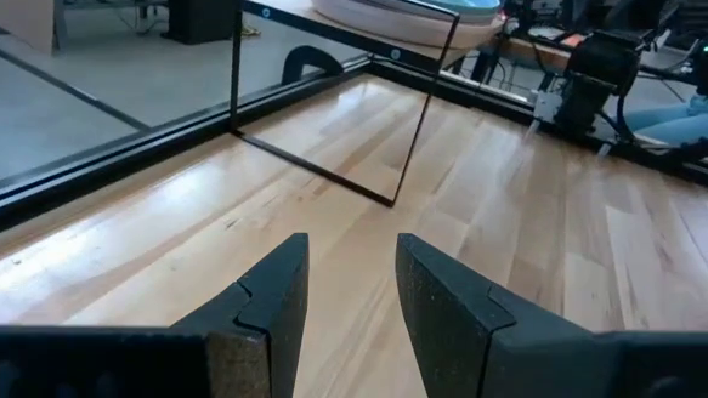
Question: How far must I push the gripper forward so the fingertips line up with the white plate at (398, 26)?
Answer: Approximately 0.238 meters.

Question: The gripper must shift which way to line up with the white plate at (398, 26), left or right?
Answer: Right.

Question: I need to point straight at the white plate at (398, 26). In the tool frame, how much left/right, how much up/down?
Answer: 0.050 meters right; 0.066 meters up.

